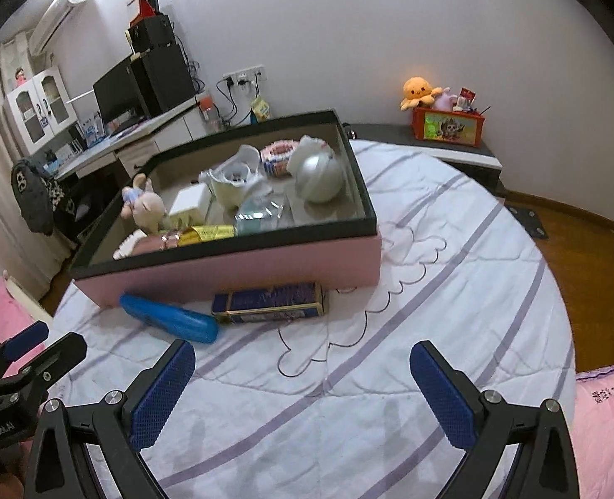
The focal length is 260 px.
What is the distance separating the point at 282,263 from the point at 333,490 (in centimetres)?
13.8

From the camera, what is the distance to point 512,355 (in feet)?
0.38

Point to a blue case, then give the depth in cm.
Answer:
[170, 318], 15.9 cm

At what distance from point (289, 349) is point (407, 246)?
11.8cm

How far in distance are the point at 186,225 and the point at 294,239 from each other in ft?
0.53

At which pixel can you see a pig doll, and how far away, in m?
(147, 205), 0.230 m

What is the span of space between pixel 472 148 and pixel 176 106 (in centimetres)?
144.6

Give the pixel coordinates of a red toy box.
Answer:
(448, 126)

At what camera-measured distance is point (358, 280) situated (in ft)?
0.56

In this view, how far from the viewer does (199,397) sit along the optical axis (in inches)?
5.33

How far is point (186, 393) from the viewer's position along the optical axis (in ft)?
0.45

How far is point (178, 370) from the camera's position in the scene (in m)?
0.09

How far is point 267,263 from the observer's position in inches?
6.27

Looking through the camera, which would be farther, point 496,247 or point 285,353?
point 496,247

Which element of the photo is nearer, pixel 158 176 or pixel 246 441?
pixel 246 441

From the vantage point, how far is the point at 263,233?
145 mm

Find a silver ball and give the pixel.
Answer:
[320,178]

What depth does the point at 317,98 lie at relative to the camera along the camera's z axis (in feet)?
3.86

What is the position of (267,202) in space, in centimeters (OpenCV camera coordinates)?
(-2.6, -3.2, 17.1)

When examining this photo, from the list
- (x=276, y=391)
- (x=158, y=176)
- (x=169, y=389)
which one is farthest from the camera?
(x=158, y=176)

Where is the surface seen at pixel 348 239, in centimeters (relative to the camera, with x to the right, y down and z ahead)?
(2.4, -0.6, 14.7)
